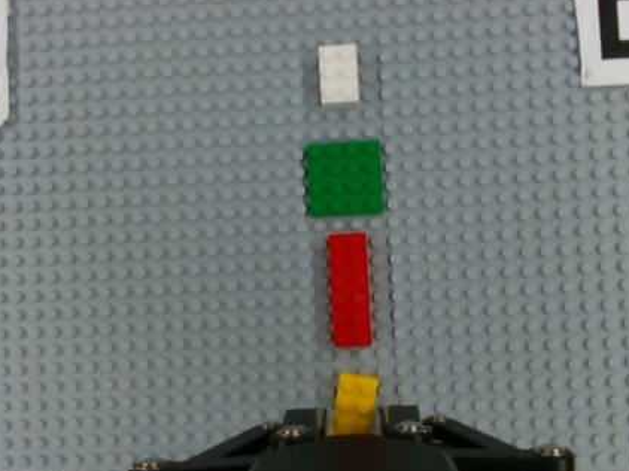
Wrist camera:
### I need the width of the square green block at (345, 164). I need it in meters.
approximately 0.032 m

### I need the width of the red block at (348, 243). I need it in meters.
approximately 0.016 m

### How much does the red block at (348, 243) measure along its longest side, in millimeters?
approximately 46 mm

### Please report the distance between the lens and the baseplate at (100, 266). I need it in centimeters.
approximately 29.4 cm

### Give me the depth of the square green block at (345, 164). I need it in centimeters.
approximately 28.6 cm

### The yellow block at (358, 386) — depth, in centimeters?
approximately 27.0 cm

